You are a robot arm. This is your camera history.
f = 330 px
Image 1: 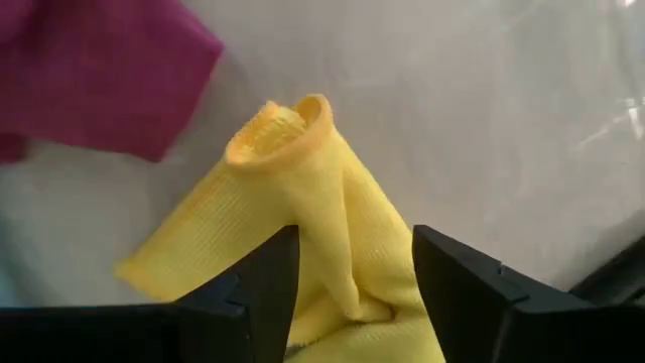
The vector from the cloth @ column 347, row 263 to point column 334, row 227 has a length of 1.6 centimeters.
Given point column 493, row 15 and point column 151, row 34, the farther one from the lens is point column 493, row 15.
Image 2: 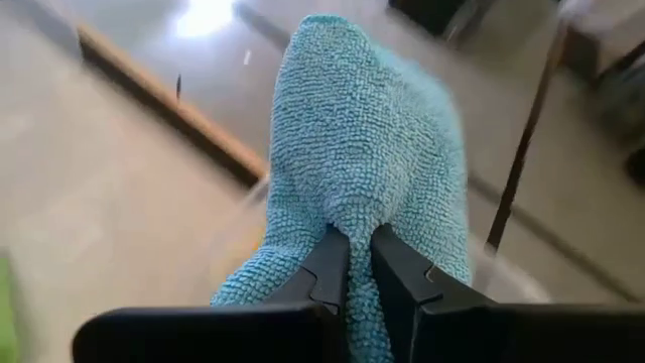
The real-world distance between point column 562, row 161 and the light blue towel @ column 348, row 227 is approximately 267.3 centimeters.
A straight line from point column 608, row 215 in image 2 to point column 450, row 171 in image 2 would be 265.3 centimeters long.
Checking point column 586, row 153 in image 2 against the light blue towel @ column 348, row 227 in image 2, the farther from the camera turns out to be point column 586, row 153 in image 2.
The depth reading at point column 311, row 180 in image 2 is 10.9 centimeters.
